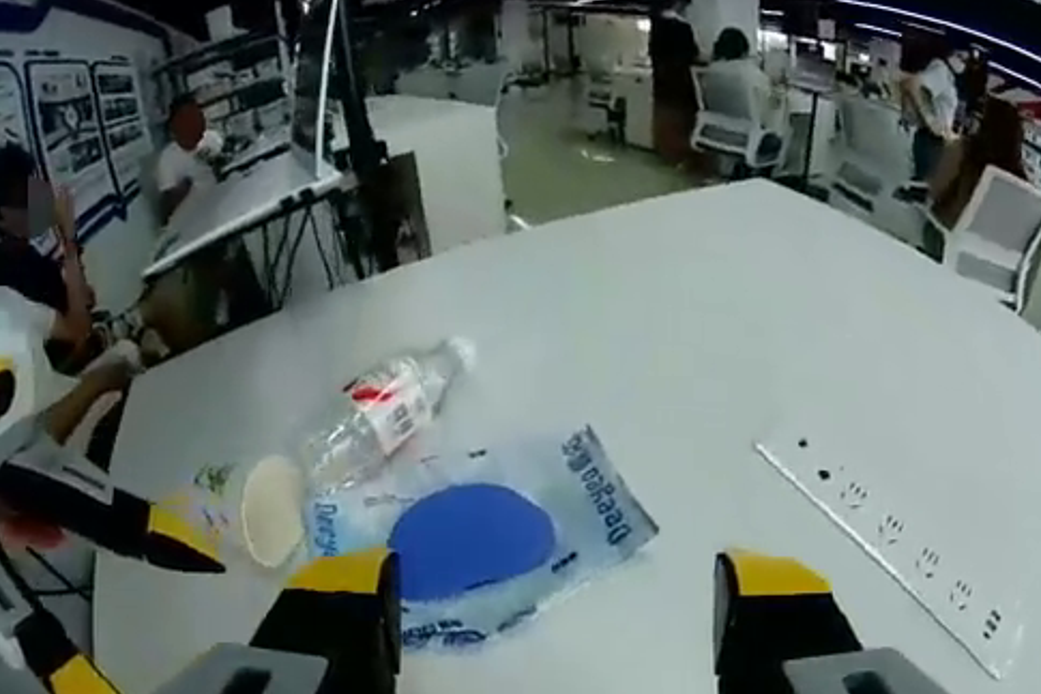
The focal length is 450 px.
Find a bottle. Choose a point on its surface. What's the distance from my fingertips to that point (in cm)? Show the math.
Where the fingertips would meet: at (584, 538), depth ~ 12.8 cm
Bottle: at (387, 400), depth ~ 30.5 cm
Ahead = object depth - fingertip depth = 30.5 - 12.8 = 17.7 cm
Right of the fingertips ~ -12.4 cm
Down from the fingertips ~ -2.2 cm
Distance = sqrt(ahead**2 + right**2 + down**2) = sqrt(17.7**2 + (-12.4)**2 + (-2.2)**2) = 21.7 cm
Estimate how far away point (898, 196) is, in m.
1.589
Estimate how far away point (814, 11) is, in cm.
198.5
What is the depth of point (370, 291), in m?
0.531
